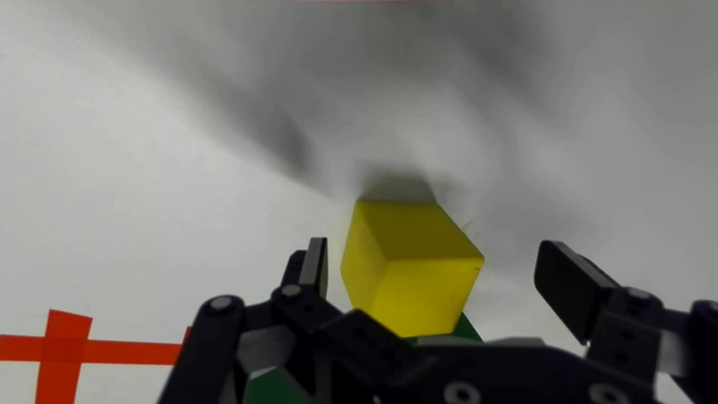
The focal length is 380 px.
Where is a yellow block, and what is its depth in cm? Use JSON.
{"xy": [412, 261], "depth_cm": 16.4}
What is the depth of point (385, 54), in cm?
16.7
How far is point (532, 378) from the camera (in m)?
0.077
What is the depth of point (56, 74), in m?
0.139
